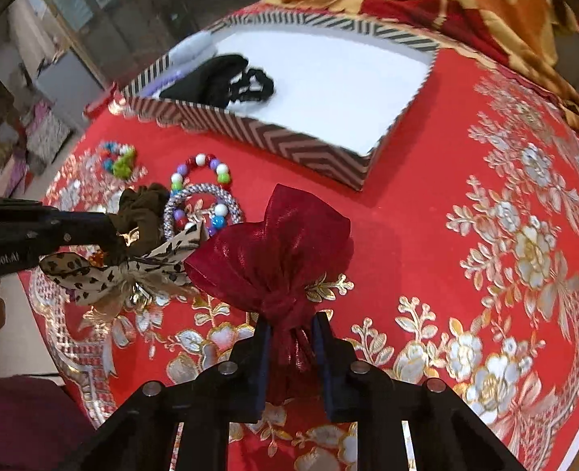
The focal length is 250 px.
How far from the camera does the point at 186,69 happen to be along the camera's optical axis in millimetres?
256

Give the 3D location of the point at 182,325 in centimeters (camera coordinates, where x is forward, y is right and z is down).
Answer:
(14.6, -7.1, 5.8)

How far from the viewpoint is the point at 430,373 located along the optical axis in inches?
4.41

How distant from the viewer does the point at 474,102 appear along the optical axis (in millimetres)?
190

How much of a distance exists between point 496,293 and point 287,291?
140mm

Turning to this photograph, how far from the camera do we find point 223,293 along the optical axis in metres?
0.110

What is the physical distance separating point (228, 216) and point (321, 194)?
0.065 metres

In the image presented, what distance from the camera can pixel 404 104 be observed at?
18.8cm

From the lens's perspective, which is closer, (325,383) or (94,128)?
(325,383)

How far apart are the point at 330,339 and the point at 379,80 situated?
24.1cm

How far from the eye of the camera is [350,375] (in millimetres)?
69

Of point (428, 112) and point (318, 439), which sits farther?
point (428, 112)

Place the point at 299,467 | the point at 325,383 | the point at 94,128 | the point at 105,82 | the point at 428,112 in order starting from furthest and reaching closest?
1. the point at 105,82
2. the point at 94,128
3. the point at 428,112
4. the point at 299,467
5. the point at 325,383

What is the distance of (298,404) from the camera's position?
4.65 inches

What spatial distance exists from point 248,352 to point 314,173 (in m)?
0.129

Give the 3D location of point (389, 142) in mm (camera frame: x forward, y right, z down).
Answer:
(178, 79, -75)

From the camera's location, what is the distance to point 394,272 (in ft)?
0.458
